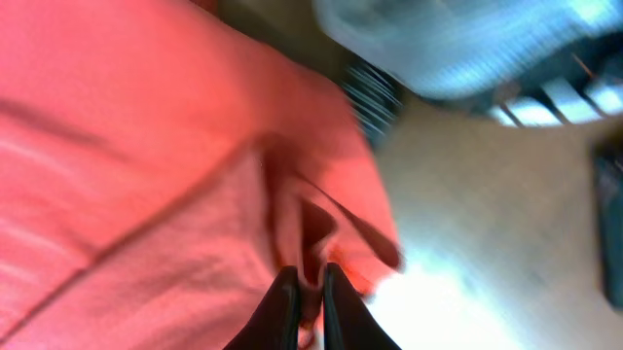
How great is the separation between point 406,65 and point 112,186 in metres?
0.157

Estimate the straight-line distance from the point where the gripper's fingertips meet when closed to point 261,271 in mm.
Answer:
68

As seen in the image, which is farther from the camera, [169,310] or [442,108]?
[169,310]

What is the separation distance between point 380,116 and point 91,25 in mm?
147

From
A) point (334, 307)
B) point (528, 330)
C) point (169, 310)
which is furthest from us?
point (169, 310)

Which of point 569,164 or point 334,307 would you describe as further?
point 569,164

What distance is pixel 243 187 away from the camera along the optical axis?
154mm

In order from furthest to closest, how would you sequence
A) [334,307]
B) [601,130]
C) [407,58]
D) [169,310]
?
[169,310]
[601,130]
[407,58]
[334,307]

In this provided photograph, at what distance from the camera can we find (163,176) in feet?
0.534

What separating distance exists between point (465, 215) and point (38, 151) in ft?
0.719

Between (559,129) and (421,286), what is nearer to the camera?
(559,129)

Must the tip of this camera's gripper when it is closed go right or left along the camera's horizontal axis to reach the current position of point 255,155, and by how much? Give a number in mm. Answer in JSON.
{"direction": "left", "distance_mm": 25}

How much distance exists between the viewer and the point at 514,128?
0.129 meters

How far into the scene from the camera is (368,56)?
0.103m

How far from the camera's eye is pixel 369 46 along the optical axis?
0.097m

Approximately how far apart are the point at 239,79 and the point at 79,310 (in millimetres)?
166

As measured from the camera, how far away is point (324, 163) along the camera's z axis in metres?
0.143

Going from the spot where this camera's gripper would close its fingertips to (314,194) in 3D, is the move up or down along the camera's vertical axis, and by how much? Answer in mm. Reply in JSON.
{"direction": "up", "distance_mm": 25}

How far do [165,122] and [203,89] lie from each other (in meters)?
0.026

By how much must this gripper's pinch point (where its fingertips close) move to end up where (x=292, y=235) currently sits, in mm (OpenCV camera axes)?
(-7, -6, 53)

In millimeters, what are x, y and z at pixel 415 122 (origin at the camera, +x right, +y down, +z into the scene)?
(46, -22, 136)

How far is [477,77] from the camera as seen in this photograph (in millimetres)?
102

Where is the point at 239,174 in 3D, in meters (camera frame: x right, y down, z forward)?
(-0.033, 0.000, 0.154)

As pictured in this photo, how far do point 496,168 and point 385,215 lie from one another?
0.167 feet

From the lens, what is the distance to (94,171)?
0.167m

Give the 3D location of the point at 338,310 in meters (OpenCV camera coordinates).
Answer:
(0.006, 0.029, 0.066)

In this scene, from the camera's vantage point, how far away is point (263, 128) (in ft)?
0.486
